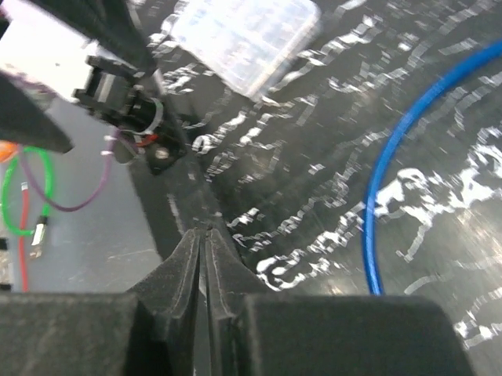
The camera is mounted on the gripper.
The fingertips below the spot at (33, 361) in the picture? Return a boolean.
False
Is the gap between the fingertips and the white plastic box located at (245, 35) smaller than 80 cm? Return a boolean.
True
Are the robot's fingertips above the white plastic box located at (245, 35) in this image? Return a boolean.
False
